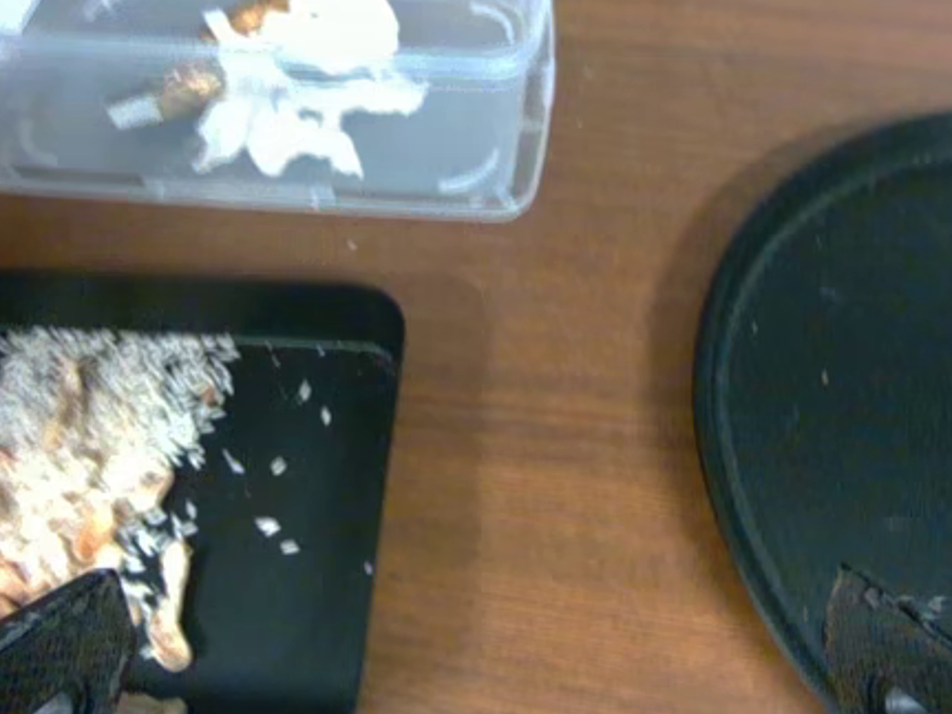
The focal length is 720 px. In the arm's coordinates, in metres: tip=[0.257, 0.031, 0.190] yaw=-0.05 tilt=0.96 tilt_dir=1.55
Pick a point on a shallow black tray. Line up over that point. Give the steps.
Shallow black tray: at (277, 606)
Spot straight below the gripper: (497, 696)
Offset right in the image ≈ -0.089 m
Offset up in the image ≈ 0.032 m
Image right, in the arm's axes = (cos(yaw), sin(yaw)) = (cos(-0.05), sin(-0.05)) = (0.999, -0.050)
Image up, in the arm's axes = (-sin(yaw), cos(yaw)) = (0.050, 0.999)
Move = offset right · image right + offset up · image up = -0.089 · (0.999, -0.050) + 0.032 · (0.050, 0.999) = (-0.087, 0.036) m
Goal = tip + move = (0.257, 0.031) + (-0.087, 0.036) = (0.170, 0.067) m
Distance to move = √((-0.087)² + 0.036²) = 0.094 m
Lined up before moving (within 0.02 m)? 0.094 ≥ 0.02, so no
